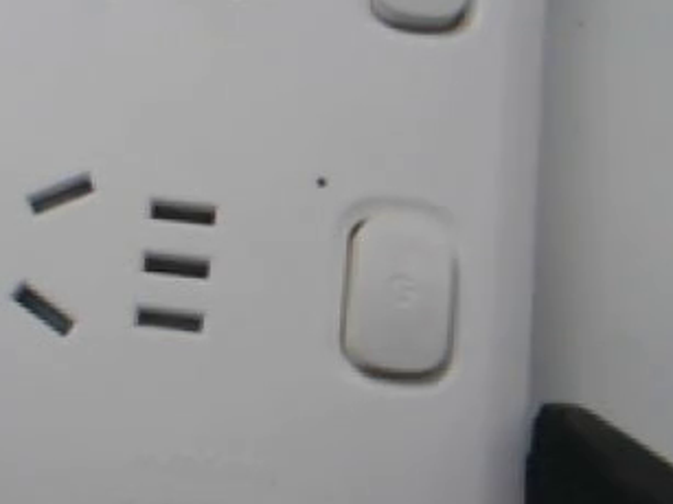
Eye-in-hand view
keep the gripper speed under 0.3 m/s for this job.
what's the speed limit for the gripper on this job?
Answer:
the gripper should stay under 0.3 m/s.
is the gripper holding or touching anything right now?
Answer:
nothing that i can see
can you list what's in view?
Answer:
white socket panel with slots, two buttons, a dark object at the edge
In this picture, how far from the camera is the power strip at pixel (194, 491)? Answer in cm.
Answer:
11.2
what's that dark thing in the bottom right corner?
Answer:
it looks like the tip of a black gripper finger.
